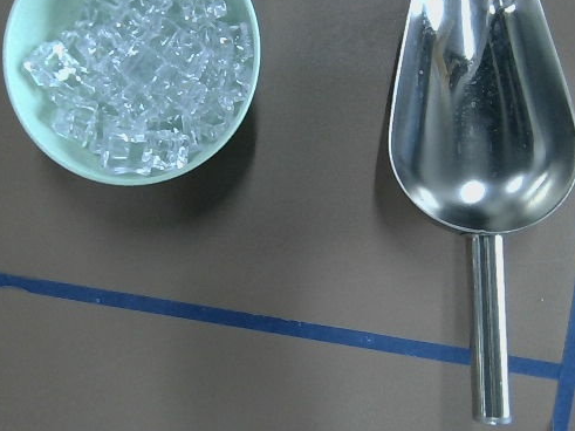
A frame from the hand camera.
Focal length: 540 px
I'd like the distance from the camera to the surface at (493, 398).
About 0.268 m.
In the actual world, the surface at (493, 398) is how far from the metal scoop at (483, 121)?
About 0.148 m.
If I'm looking through this camera, how far away is the metal scoop at (483, 121)?
About 0.301 m.
I'd like the distance from the camera to the surface at (178, 289).
About 0.337 m.
how far between the surface at (376, 317) and the surface at (49, 370)
About 0.208 m.
The surface at (376, 317) — depth?
About 0.328 m.
Give me the depth of the surface at (370, 209).
About 0.328 m.
How far do you reckon the surface at (370, 209) is from the surface at (294, 374)?
About 0.112 m.
